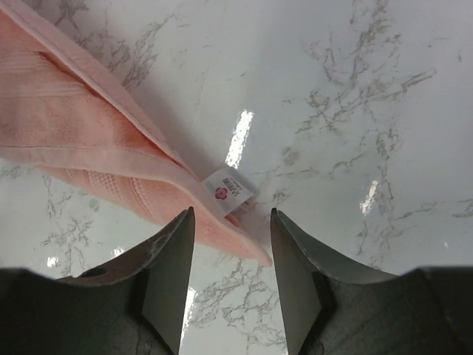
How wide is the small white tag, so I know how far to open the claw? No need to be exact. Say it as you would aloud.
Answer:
Twenty-three millimetres
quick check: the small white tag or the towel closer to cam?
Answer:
The small white tag
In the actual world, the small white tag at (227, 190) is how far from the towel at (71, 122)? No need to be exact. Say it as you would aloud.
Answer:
One hundred fifty-four millimetres
